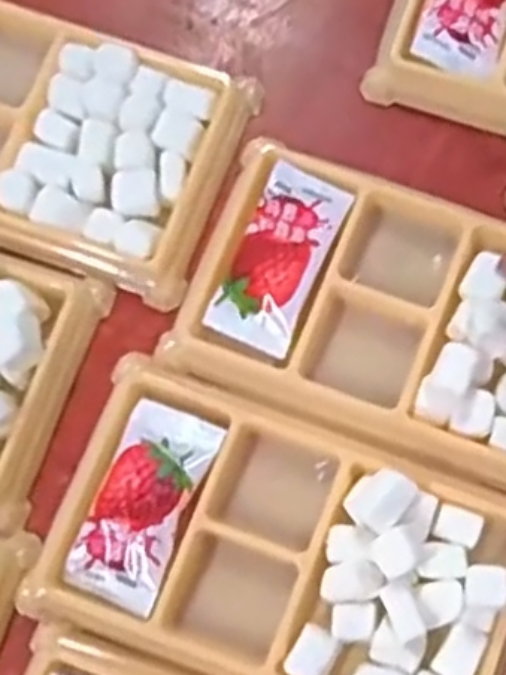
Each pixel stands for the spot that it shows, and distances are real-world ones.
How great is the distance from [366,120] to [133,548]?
0.15 metres

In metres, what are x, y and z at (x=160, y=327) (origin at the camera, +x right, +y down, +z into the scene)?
(-0.028, -0.003, 0.292)

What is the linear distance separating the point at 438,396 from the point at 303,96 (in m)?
0.11

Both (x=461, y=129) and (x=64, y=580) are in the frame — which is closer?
(x=64, y=580)

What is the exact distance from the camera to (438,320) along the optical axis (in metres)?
0.27

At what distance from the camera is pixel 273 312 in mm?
280

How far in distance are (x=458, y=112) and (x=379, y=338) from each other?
0.08m

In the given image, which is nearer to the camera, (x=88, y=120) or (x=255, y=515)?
(x=255, y=515)

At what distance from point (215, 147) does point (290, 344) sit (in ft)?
0.23

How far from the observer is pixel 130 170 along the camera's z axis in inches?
11.67

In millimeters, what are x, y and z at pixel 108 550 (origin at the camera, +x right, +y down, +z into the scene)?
(-41, 60, 264)

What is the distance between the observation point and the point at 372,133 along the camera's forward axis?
1.012ft

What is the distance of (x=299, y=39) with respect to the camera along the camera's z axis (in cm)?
31.8

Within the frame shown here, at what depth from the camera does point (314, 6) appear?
0.32 metres

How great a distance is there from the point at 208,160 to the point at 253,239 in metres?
0.03

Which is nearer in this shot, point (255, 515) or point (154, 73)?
point (255, 515)

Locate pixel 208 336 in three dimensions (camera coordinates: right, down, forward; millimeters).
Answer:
(-13, 0, 282)

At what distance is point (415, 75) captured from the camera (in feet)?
0.98

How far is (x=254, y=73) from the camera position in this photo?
317mm

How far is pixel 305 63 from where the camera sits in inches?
12.40

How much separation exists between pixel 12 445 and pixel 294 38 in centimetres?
16.1
